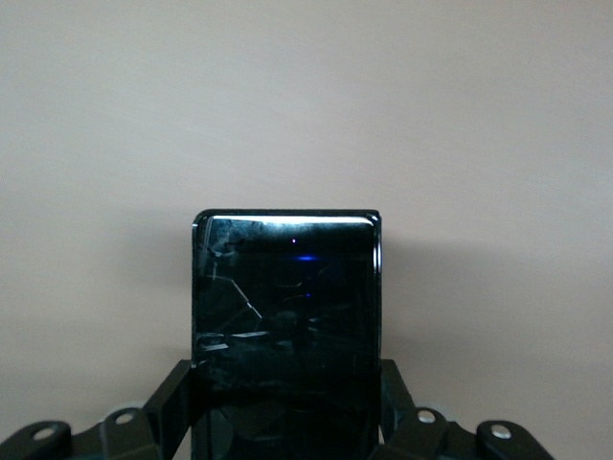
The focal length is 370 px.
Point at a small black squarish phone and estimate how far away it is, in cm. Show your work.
Pixel: (285, 283)
Opposite edges: (192, 334), (379, 334)
Size in pixels = 379 − 192 = 187 px
True size ≈ 6.6 cm
Depth = focal length × true size ÷ size in pixels = 370 × 6.6 ÷ 187 = 13.1 cm
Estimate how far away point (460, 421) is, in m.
0.217
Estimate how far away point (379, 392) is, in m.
0.138
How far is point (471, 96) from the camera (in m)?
0.195
